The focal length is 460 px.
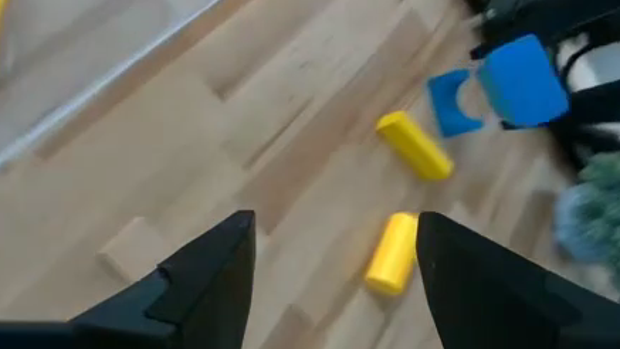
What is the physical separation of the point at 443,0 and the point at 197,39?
30.4cm

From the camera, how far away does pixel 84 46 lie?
273 mm

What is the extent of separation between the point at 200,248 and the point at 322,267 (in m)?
0.278

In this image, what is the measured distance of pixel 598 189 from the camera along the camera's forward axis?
0.487 metres

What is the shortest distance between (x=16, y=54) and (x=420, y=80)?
0.344 meters

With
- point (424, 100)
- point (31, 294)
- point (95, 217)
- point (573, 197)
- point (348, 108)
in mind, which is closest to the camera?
point (31, 294)

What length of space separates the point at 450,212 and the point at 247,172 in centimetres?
22.2

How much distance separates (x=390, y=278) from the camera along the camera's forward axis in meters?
0.355

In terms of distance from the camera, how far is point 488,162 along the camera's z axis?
501mm

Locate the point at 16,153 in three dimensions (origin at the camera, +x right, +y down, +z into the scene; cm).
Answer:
(-16.0, -1.1, 24.5)

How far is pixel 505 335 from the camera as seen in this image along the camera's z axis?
7.3 cm

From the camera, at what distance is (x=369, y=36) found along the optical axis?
16.60 inches

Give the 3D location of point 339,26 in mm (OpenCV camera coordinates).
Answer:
(26, -131, 401)

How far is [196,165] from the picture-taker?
30.5 centimetres

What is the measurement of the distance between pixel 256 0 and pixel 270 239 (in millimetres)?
184

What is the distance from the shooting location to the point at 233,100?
0.329m

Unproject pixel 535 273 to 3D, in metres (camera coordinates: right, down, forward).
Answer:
(0.037, 0.016, 0.077)

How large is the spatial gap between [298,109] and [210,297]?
0.993ft

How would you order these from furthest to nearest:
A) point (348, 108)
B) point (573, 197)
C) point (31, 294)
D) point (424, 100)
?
1. point (573, 197)
2. point (424, 100)
3. point (348, 108)
4. point (31, 294)

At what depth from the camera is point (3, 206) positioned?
239 millimetres

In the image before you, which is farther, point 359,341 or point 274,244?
point 359,341

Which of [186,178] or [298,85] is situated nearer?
[186,178]

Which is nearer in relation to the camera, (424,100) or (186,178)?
(186,178)
